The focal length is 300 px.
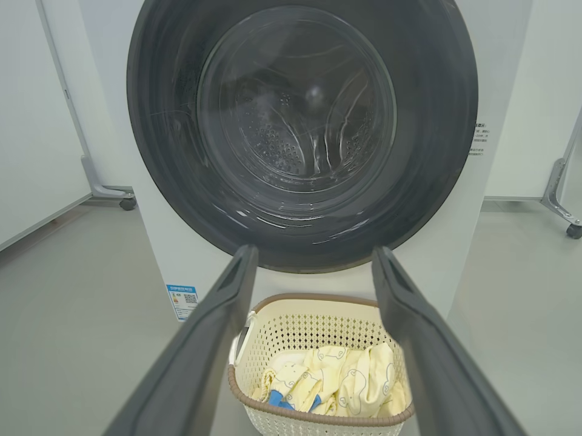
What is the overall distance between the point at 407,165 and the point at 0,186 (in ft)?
3.909

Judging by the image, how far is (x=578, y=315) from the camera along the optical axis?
657 mm

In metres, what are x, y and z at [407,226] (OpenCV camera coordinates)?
(0.174, 0.013, 0.437)

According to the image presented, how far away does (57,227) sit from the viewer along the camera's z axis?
120.4cm

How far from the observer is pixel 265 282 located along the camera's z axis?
0.587 meters

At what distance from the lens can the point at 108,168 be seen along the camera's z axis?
1297 millimetres

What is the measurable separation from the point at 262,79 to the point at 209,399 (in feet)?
1.462

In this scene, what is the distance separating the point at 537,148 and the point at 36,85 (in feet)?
5.761

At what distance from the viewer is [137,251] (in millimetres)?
1014

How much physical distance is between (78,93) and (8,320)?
2.722 ft

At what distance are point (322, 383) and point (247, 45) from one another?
54.1 centimetres

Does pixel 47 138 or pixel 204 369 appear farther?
pixel 47 138

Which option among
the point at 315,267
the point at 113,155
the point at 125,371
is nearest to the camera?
the point at 315,267

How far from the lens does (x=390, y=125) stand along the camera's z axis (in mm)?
410

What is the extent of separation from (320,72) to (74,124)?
118.9 centimetres

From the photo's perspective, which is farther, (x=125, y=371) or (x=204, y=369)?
(x=125, y=371)

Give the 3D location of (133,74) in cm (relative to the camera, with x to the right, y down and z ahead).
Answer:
(-21.4, -19.5, 41.1)

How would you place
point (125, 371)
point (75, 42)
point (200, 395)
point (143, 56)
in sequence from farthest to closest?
1. point (75, 42)
2. point (125, 371)
3. point (143, 56)
4. point (200, 395)

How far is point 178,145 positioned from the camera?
463 mm

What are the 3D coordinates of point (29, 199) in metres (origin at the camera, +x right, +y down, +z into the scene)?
(-0.882, -0.063, 1.044)

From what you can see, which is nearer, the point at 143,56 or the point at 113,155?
the point at 143,56

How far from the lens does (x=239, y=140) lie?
496mm

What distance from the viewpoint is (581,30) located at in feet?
2.589
